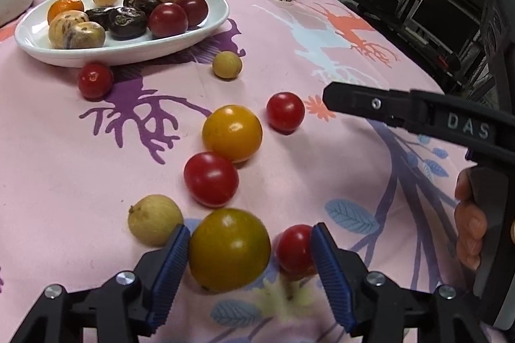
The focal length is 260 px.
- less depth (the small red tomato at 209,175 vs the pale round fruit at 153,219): pale round fruit
